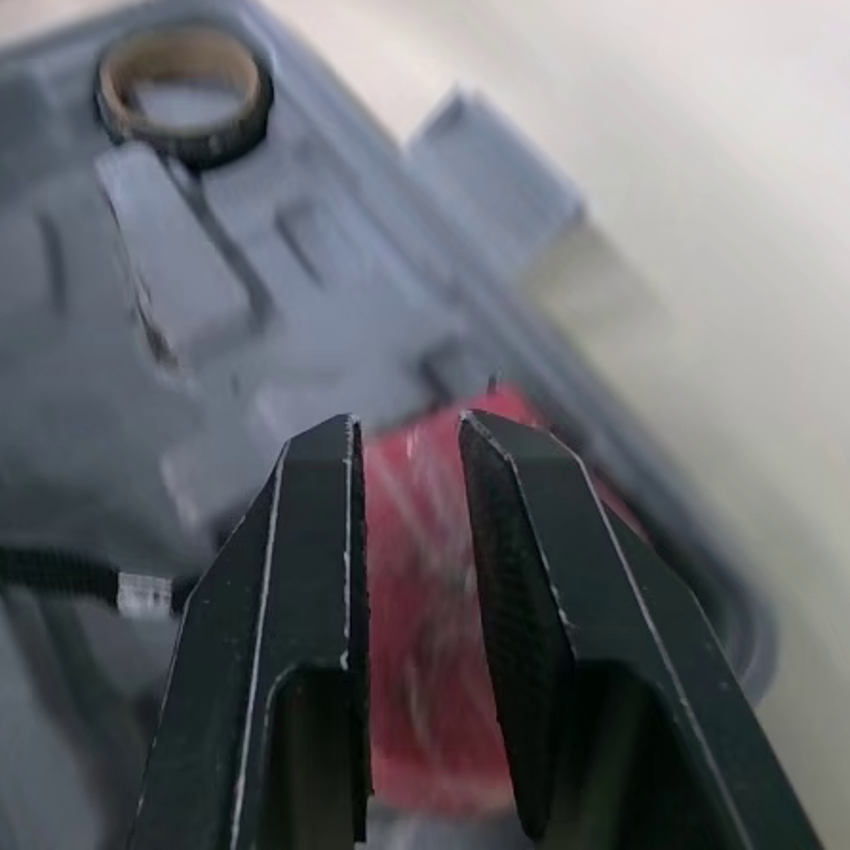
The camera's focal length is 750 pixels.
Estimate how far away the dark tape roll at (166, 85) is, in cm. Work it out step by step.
Actual span ≈ 4.3 cm
Endpoints: (100, 64), (266, 119)
Span in the image = √((266 - 100)² + (119 - 64)²) = 175 px
Depth = focal length · actual span / span in the image = 750 · 4.3 / 175 = 18.4 cm
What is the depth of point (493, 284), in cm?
15.0
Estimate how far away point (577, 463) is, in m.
0.075
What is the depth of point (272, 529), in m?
0.070
